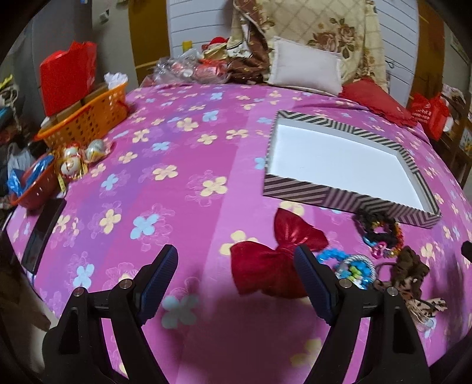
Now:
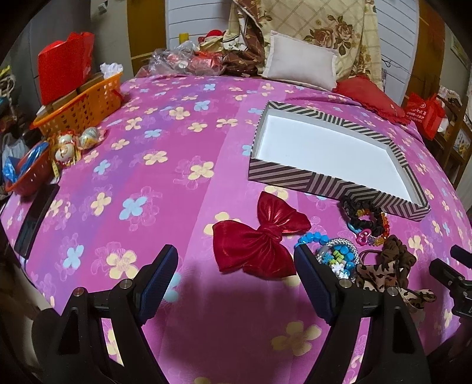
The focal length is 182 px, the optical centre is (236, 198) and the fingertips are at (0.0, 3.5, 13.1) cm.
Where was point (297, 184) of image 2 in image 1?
[313, 199]
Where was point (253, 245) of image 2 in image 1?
[272, 266]
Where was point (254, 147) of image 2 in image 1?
[268, 161]
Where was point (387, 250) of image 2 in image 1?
[402, 262]
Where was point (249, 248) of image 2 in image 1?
[268, 269]
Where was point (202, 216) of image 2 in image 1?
[217, 235]
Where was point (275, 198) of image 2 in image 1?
[291, 215]
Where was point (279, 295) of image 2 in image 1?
[297, 313]
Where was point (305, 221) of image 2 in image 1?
[323, 238]
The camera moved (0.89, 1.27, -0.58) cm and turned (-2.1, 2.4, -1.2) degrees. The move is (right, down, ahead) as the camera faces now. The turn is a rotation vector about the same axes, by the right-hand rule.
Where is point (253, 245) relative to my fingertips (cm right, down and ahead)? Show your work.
In image 1: (272, 266)
Lens distortion: too large to triangulate
Depth ≈ 15.9 cm
Right of the camera ≈ 1.5 cm
Down from the camera ≈ 4.3 cm
From the fingertips = (right, down, depth) − fingertips = (1.5, 4.3, 15.9) − (0.0, 3.5, 13.1) = (1.5, 0.8, 2.8) cm
Between the fingers? no
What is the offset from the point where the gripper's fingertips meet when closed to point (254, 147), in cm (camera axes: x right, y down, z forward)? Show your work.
In image 1: (268, 161)
Lens distortion: small
Corrected for the turn = (268, 161) rotated by (2.1, -2.4, 1.2) degrees = (261, 155)
Disparity in y = 155 − 147 = 8 px, too small to triangulate
Depth ≈ 23.1 cm
Right of the camera ≈ 2.3 cm
Down from the camera ≈ -6.7 cm
From the fingertips = (right, down, depth) − fingertips = (2.3, -6.7, 23.1) − (0.0, 3.5, 13.1) = (2.3, -10.2, 10.0) cm
Between the fingers? no
